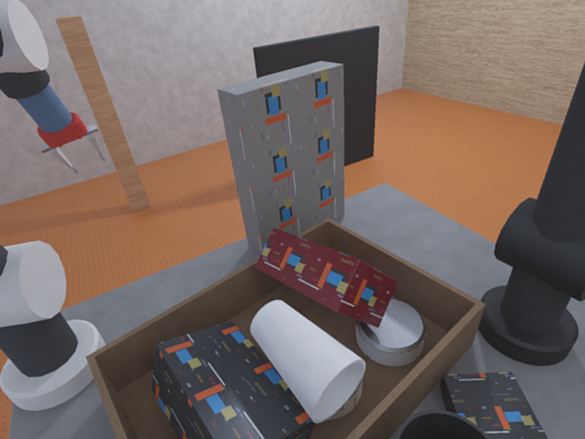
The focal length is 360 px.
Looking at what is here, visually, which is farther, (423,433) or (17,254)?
(17,254)

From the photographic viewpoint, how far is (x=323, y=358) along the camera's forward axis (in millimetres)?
320

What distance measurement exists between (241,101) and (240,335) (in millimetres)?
298

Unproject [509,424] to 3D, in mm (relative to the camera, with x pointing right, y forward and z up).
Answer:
(211, 347, -199)

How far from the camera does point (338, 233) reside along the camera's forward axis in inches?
22.37

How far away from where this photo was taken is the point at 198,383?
344 millimetres

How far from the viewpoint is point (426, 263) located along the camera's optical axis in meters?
0.585

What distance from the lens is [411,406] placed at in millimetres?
378

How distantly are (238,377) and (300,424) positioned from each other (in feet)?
0.250

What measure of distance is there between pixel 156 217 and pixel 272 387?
1867 millimetres

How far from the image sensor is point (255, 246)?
2.063 ft

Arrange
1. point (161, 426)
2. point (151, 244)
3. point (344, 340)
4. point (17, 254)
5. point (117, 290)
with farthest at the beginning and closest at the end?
point (151, 244) > point (117, 290) > point (344, 340) > point (161, 426) > point (17, 254)

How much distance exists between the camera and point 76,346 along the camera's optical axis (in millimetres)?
461

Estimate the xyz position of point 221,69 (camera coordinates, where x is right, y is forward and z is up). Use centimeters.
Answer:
(-54.3, 270.9, 114.5)

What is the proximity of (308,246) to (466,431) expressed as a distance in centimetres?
23.7

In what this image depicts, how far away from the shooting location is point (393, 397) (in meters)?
0.332

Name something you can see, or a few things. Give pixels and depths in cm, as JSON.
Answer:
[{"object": "cup", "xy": [308, 359], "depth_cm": 32.4}, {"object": "box", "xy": [327, 276], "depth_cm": 40.2}, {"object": "can", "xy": [393, 336], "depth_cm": 43.0}]

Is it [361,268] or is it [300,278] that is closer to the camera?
[361,268]
